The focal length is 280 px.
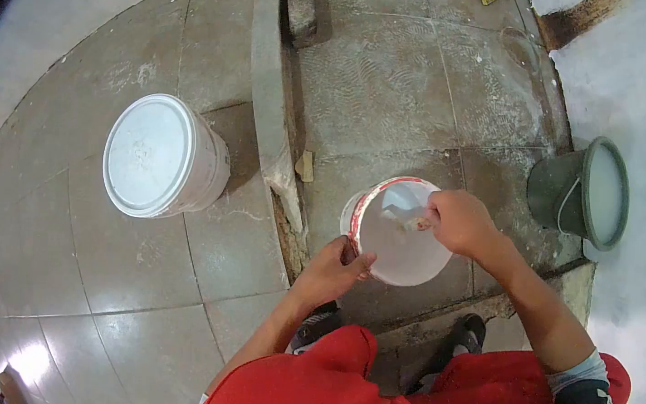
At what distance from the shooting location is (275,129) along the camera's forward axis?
51.0cm

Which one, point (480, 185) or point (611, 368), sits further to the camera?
point (480, 185)

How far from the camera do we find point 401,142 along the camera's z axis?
61.8cm

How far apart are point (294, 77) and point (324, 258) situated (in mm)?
424

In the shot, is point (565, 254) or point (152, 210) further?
point (565, 254)

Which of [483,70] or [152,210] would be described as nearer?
[152,210]

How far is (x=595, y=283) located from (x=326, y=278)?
0.920 meters

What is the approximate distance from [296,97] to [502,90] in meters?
0.576

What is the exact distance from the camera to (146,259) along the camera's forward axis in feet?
1.740

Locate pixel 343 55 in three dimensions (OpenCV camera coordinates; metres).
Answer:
(0.035, -0.353, 0.606)

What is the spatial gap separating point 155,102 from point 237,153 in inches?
8.72

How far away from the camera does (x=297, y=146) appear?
59.8 cm

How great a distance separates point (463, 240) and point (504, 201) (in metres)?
0.446

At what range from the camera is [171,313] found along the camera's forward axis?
21.06 inches

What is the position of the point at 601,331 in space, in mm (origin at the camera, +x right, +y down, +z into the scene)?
(917, 418, 494)

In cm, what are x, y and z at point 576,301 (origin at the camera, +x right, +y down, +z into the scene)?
(81.2, 31.0, 57.8)

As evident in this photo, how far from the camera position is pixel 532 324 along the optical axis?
0.787 feet

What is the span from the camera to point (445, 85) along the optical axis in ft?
2.071

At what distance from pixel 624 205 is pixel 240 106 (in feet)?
3.346

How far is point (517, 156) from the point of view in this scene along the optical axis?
0.641 meters

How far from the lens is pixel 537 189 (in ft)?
2.106
